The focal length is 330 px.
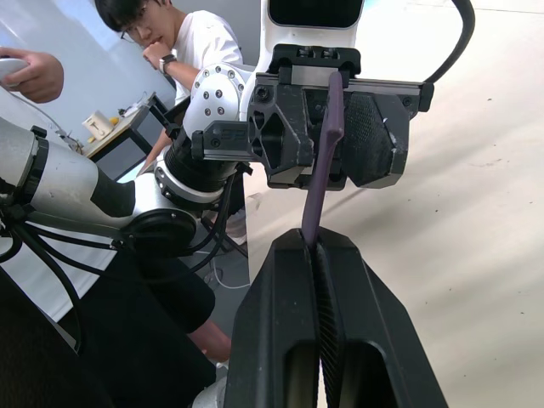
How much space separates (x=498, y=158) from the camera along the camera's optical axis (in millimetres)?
252

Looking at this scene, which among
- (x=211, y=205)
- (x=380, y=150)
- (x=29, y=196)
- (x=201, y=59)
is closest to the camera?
(x=380, y=150)

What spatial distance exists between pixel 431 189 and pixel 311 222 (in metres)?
0.219

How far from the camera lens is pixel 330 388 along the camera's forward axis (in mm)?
66

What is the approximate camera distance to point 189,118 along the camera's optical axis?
0.830 feet

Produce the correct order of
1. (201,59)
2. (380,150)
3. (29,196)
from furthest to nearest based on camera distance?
(201,59) > (29,196) > (380,150)

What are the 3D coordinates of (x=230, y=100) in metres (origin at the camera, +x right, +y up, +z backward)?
(-0.029, 0.071, -0.234)

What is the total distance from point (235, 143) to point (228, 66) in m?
0.088

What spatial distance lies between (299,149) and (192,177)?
0.195 m

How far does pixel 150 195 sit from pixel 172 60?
2.943 feet

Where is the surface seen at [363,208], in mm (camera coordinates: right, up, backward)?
(80, -6, -297)

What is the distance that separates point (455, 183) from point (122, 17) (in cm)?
112.4

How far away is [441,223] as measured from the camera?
9.39 inches

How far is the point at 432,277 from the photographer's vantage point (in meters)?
0.214

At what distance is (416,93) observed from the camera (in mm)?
145

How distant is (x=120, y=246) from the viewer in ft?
0.952

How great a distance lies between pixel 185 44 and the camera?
44.85 inches

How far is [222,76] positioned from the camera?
9.24 inches

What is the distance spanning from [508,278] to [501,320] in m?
0.026

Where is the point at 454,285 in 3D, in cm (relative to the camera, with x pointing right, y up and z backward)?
(11.1, -5.1, -20.3)

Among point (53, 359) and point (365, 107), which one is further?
point (53, 359)

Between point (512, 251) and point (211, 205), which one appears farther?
point (211, 205)
